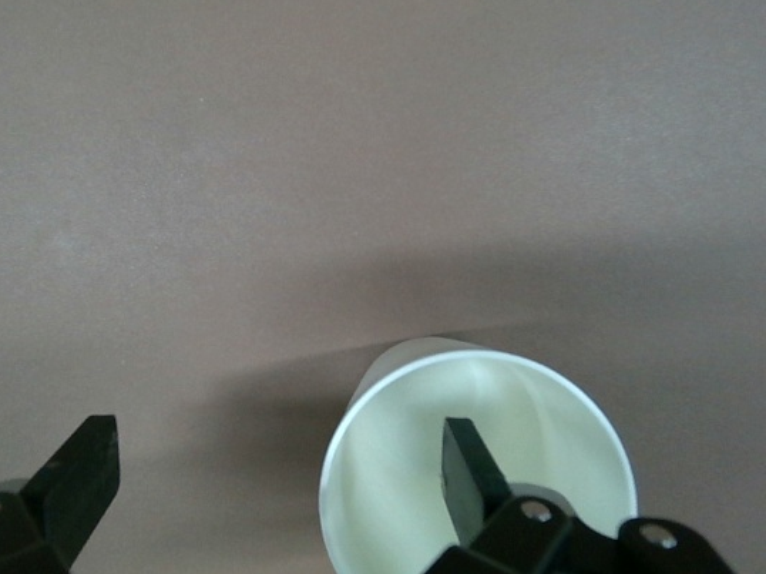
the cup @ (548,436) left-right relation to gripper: right
